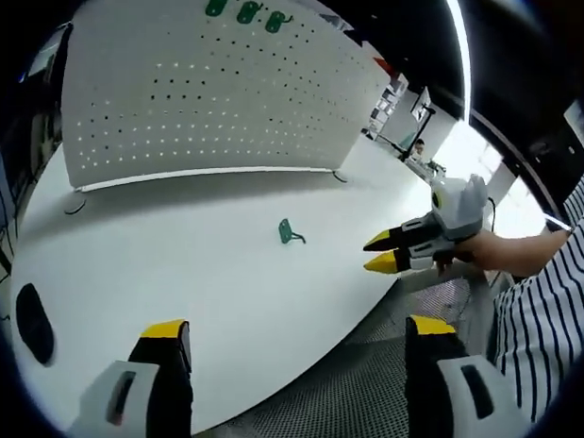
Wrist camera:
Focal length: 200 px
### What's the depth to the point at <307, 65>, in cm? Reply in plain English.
30.2 centimetres.

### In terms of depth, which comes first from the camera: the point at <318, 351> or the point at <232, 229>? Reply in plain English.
Going with the point at <318, 351>.

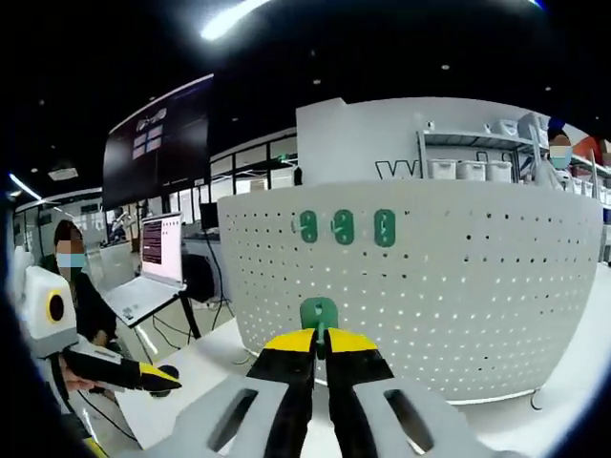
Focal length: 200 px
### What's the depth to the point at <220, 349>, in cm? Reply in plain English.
42.0 centimetres.

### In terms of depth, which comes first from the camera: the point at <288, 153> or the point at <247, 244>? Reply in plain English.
Going with the point at <247, 244>.

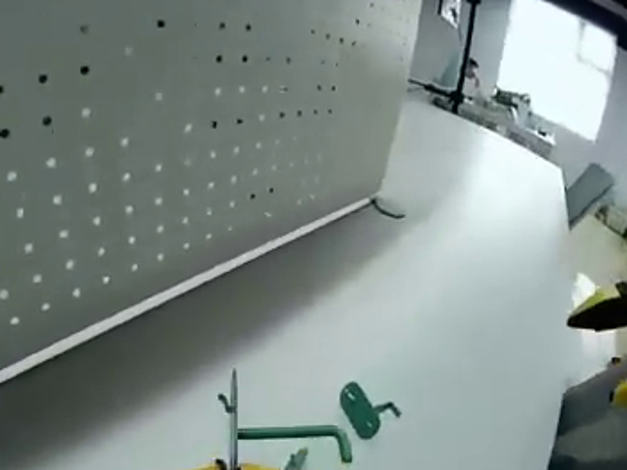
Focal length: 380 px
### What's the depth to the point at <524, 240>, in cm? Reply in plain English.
63.0 centimetres.

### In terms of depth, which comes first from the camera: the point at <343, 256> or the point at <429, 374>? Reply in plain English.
Going with the point at <429, 374>.

